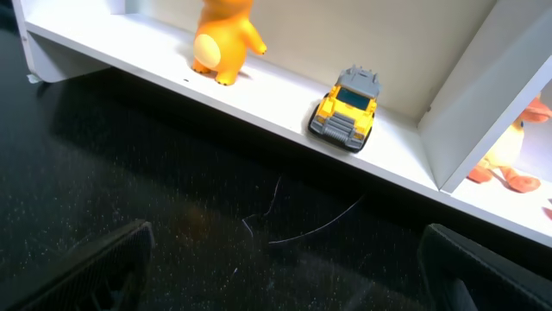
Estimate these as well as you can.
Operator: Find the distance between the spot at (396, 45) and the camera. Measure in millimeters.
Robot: 407 mm.
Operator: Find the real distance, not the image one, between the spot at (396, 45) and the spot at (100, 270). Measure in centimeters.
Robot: 44.8 cm.
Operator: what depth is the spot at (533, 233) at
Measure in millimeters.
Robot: 283 mm.
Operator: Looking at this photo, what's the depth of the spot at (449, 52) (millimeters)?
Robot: 391 mm.
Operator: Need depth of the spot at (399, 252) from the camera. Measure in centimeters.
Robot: 33.6 cm.
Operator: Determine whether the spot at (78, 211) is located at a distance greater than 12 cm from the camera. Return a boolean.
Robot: True
